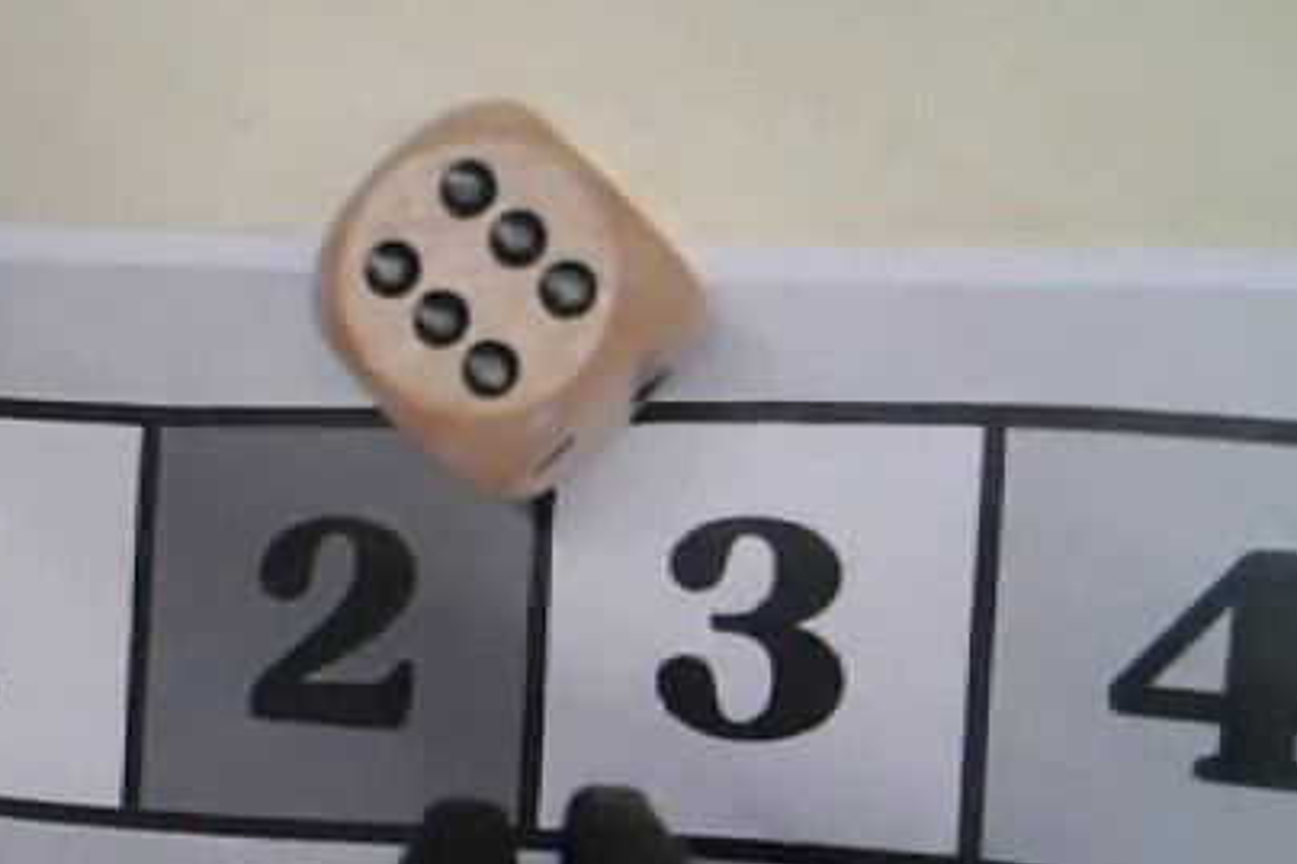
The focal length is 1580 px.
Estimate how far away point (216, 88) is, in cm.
18.0
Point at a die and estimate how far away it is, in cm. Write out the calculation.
Location: (508, 303)
Edges: (385, 410), (612, 183)
Size in the image = sqrt((612 - 385)^2 + (410 - 183)^2) = 321 px
Actual size: about 2.9 cm
Distance from the camera = focal length * actual size / size in the image = 1580 * 2.9 / 321 = 14.3 cm
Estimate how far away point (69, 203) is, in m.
0.18
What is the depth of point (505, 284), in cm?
14.0
